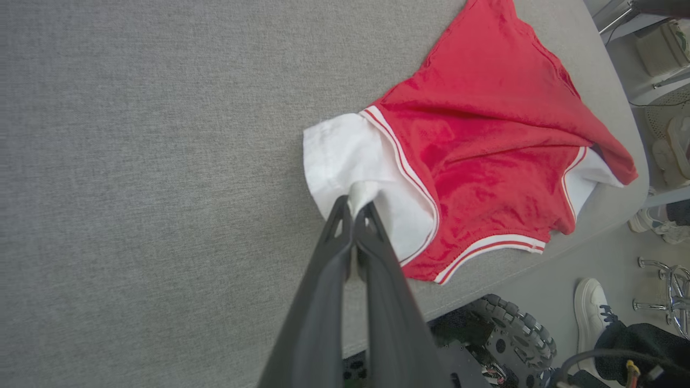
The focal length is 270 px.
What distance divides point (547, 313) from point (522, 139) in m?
0.851

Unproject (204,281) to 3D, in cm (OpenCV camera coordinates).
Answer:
(-9.1, 6.2, 16.6)

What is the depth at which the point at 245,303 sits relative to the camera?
17.5 cm

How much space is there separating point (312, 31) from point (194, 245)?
0.187 meters

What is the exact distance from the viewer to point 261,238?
181mm

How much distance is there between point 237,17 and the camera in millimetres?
195

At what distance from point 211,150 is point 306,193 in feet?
0.233

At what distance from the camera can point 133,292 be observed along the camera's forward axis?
0.497 feet

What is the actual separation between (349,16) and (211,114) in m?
0.150

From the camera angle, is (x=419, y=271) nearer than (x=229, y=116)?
No

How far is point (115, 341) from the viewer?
0.147 meters

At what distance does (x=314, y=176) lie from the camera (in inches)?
6.71

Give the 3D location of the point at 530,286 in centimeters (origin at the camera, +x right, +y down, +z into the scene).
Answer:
(57.1, 31.7, 79.4)

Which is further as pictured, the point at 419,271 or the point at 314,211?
the point at 419,271

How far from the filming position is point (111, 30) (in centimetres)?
16.3

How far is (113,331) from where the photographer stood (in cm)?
14.7

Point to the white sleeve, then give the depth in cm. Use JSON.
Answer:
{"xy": [345, 150], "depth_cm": 18.3}

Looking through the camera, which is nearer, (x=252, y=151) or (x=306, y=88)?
(x=252, y=151)
